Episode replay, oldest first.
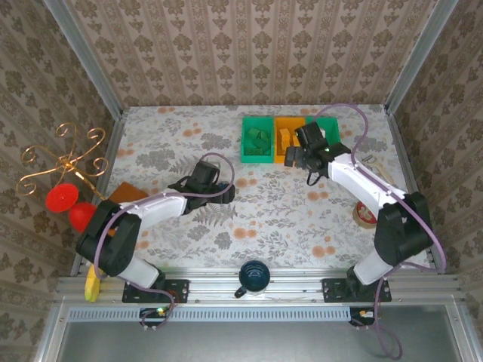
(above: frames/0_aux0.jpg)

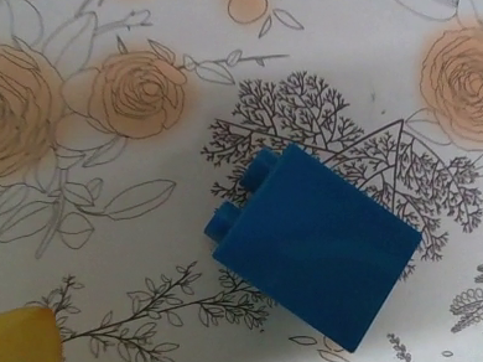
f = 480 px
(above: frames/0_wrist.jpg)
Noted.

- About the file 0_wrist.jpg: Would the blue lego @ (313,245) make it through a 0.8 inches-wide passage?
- no
